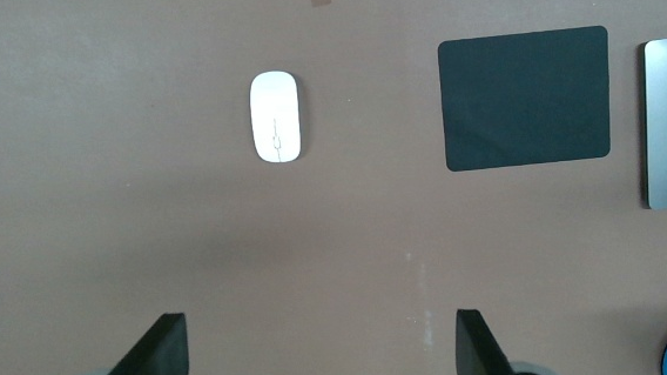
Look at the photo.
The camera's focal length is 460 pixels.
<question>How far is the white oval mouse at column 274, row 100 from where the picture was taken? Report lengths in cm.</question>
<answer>55.4 cm</answer>
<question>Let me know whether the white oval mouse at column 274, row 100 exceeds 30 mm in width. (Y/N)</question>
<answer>Y</answer>
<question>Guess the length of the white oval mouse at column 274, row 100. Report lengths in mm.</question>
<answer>110 mm</answer>
